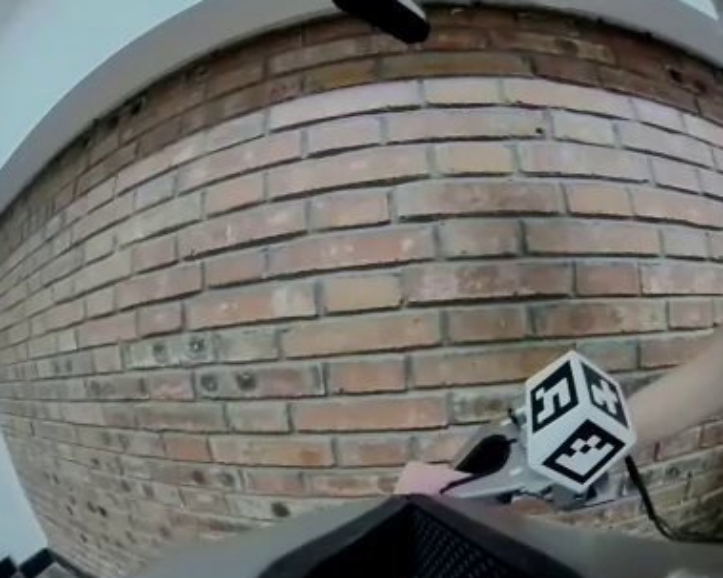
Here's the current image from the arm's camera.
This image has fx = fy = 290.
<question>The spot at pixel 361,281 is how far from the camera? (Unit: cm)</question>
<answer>About 40.4 cm.</answer>
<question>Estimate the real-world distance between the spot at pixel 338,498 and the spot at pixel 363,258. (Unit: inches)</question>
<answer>About 14.9 in.</answer>
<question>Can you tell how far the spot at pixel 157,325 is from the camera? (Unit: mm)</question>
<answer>About 469 mm.</answer>
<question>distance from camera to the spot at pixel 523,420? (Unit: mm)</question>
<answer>About 222 mm.</answer>
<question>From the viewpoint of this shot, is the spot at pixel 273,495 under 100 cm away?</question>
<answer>Yes.</answer>
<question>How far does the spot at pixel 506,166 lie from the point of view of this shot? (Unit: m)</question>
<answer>About 0.378 m.</answer>
